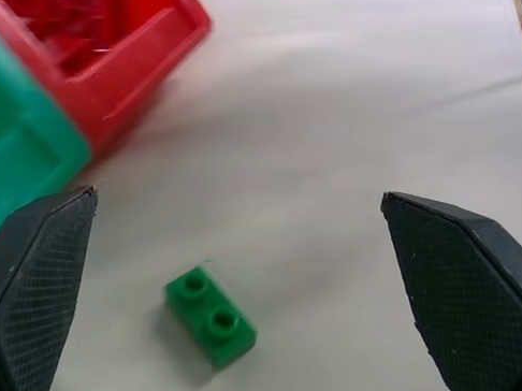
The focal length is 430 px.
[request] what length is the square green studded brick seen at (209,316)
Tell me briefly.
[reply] I'd say 3.1cm.
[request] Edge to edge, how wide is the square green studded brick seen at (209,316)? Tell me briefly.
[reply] Approximately 1.6cm.
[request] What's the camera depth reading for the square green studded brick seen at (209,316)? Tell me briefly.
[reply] About 13.3cm.
